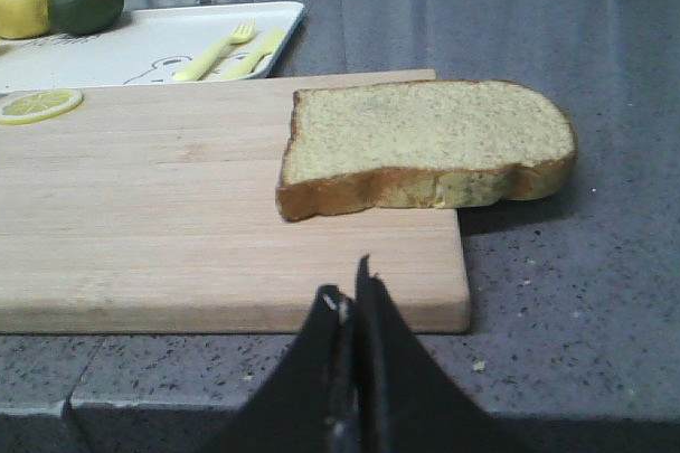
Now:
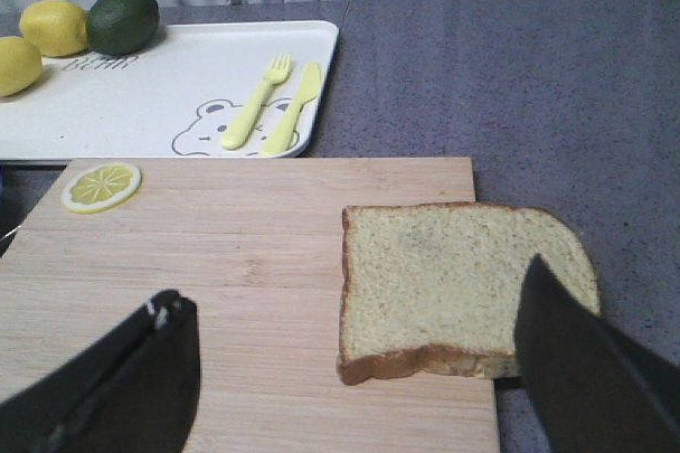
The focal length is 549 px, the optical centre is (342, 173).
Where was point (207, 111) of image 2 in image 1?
[163, 64]
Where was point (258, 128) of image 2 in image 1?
[215, 71]
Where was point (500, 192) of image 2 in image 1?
hidden
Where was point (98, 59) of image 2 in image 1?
[59, 39]
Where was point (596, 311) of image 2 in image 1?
[569, 143]
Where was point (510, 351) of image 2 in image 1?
[472, 168]
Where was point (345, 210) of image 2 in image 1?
[296, 92]
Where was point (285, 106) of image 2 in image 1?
[244, 57]
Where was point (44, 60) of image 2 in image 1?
[3, 42]
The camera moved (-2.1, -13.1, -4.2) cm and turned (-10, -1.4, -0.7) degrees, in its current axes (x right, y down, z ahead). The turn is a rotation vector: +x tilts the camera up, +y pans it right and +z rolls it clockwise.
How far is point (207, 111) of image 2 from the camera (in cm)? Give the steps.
Same point in image 1: (163, 64)
Lens distortion: small
Without the rotation = (163, 64) rotated by (10, 1.4, 0.7) degrees = (171, -41)
Shift in y = -41 - 111 = -152 px
Pixels from centre = -41 - 173 = -214 px
Depth = (focal length * move down - pixels from centre * move ahead) / shift = (549 * (-13.1) - (-214) * (-4.2)) / (-152) = (-7191.9 - 898.8) / (-152) = -8090.7 / (-152) = 53.2 cm
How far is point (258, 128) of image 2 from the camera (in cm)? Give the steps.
Same point in image 1: (215, 71)
Lens distortion: small
Without the rotation = (215, 71) rotated by (10, 1.4, 0.7) degrees = (225, -33)
Shift in y = -33 - 128 = -161 px
Pixels from centre = -33 - 173 = -206 px
Depth = (focal length * move down - pixels from centre * move ahead) / shift = (549 * (-13.1) - (-206) * (-4.2)) / (-161) = (-7191.9 - 865.2) / (-161) = -8057.1 / (-161) = 50.0 cm
